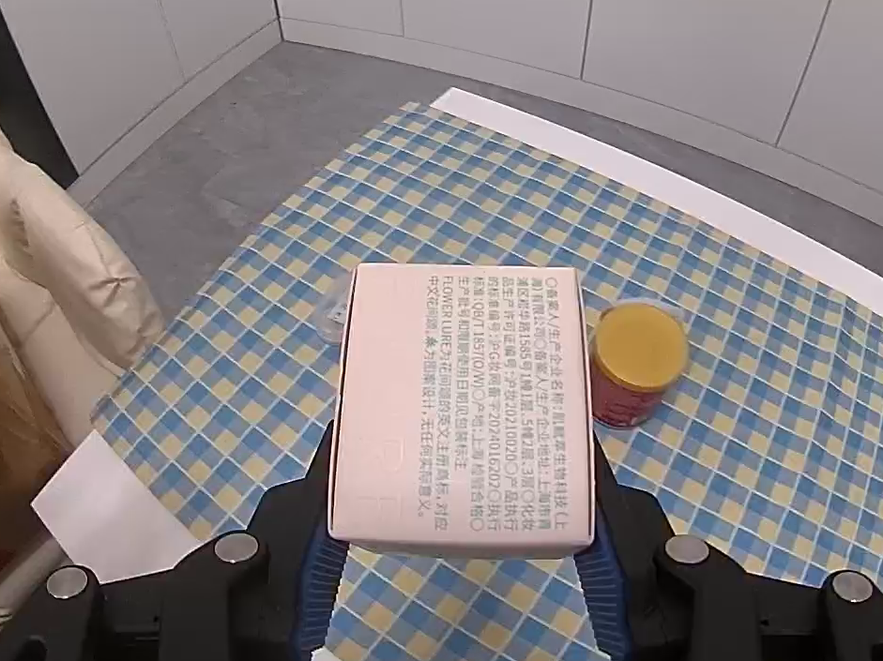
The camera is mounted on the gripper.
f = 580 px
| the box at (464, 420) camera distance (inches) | 4 |
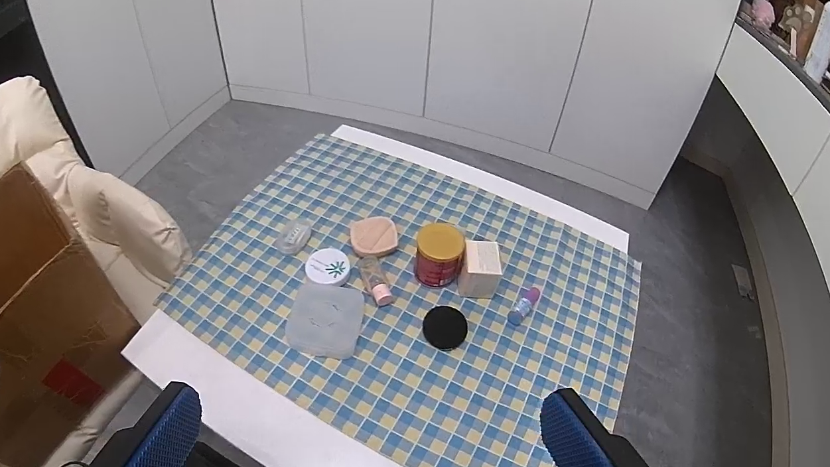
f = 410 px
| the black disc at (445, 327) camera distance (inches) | 18 |
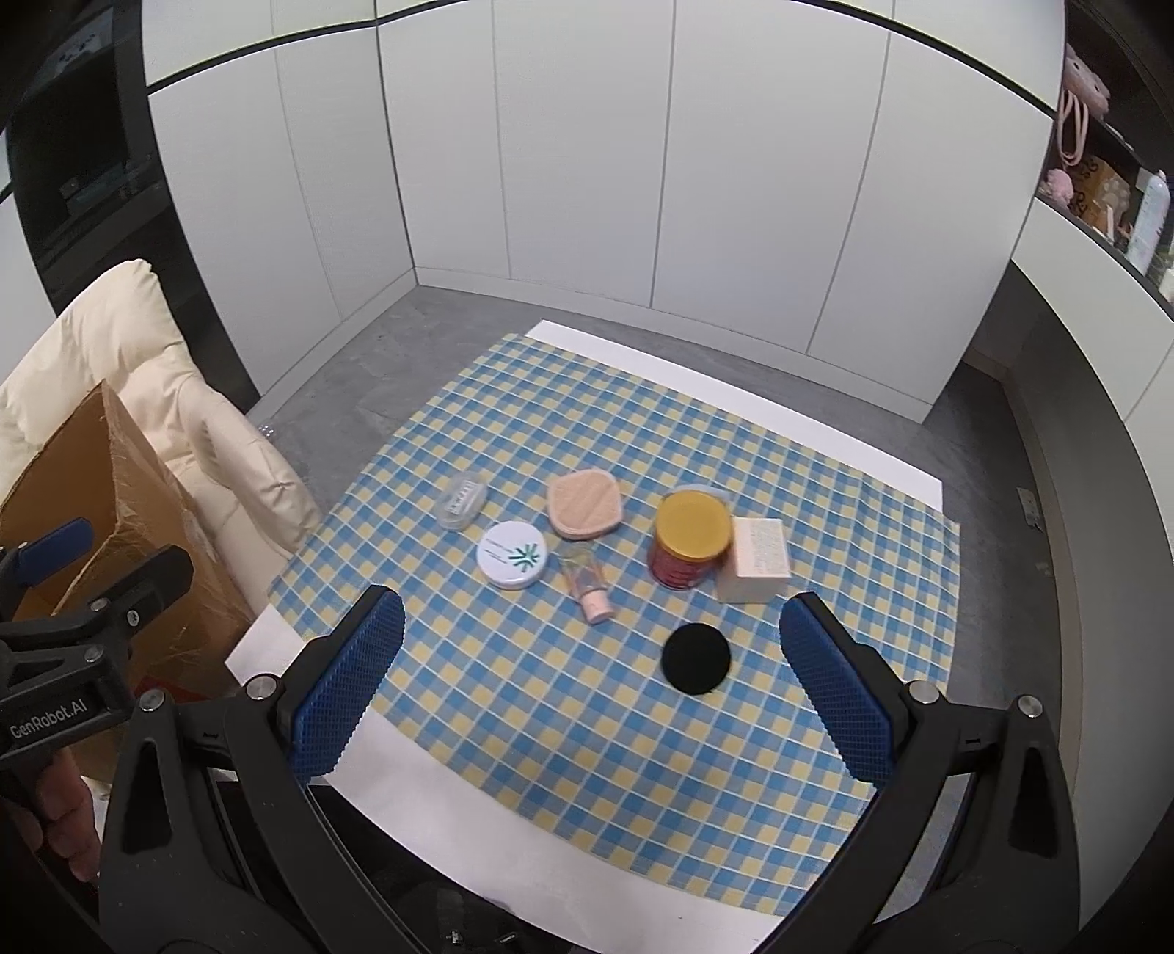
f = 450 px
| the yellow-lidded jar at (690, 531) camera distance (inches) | 12 |
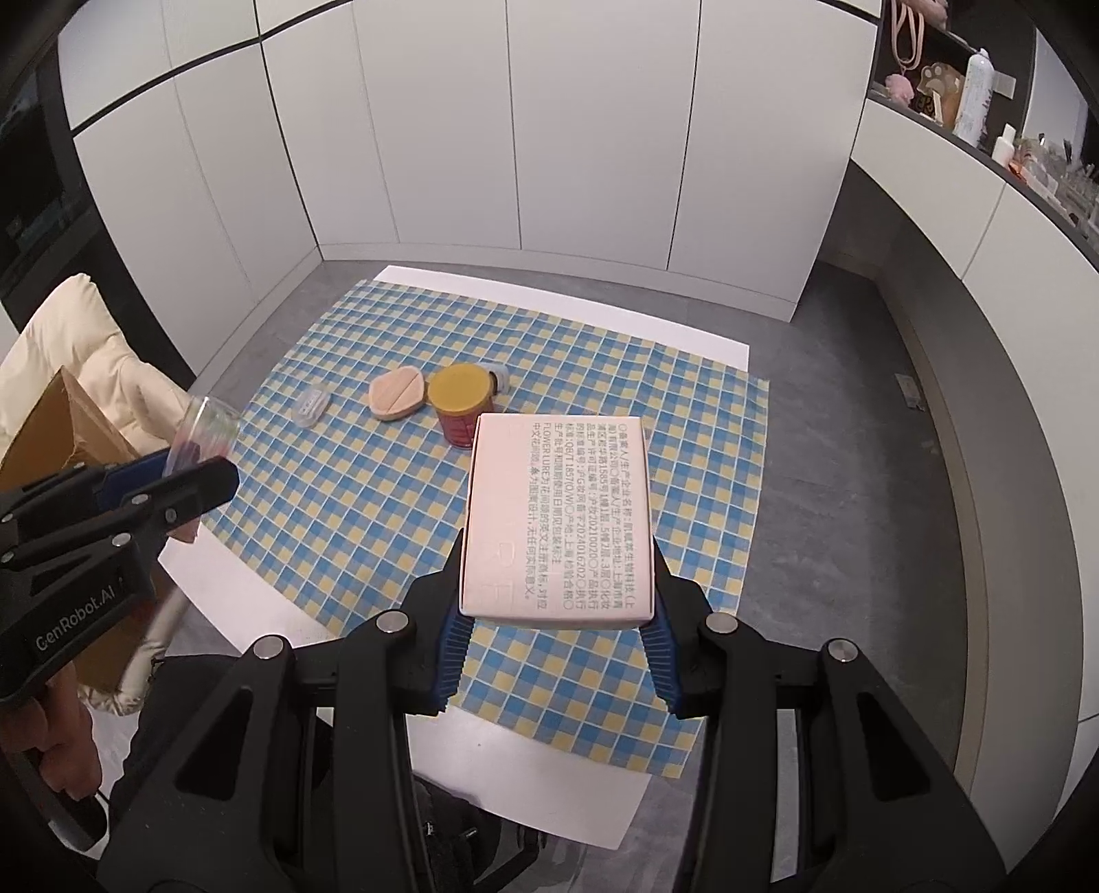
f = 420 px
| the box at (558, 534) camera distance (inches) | 4 |
